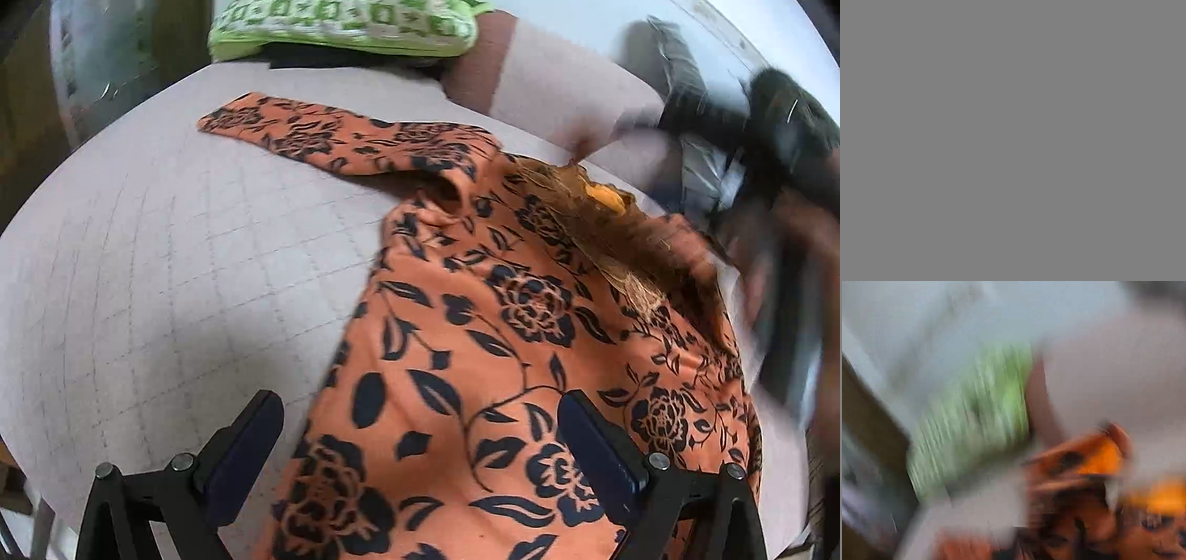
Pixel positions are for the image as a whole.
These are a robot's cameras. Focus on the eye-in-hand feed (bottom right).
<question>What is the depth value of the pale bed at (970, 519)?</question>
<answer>51 cm.</answer>
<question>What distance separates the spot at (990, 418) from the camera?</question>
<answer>50 cm.</answer>
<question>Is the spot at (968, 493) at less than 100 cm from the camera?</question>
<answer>Yes.</answer>
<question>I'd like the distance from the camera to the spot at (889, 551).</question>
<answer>88 cm.</answer>
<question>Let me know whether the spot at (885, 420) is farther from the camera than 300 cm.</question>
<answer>No.</answer>
